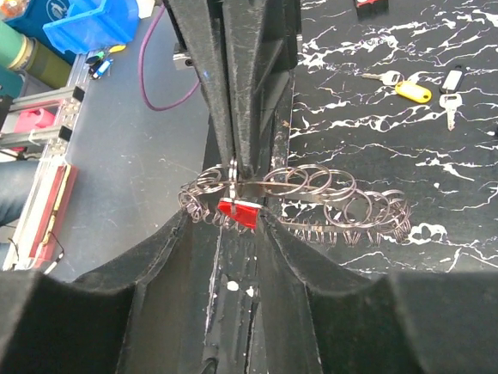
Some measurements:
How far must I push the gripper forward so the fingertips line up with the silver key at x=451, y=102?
About 27.6cm.
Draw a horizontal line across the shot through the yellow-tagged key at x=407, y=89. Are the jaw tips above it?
No.
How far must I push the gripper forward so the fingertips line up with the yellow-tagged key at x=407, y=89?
About 31.3cm.
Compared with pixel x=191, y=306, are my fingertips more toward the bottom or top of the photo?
Top.
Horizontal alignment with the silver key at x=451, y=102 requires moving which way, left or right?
Right.
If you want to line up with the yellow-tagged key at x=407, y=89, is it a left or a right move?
Right.
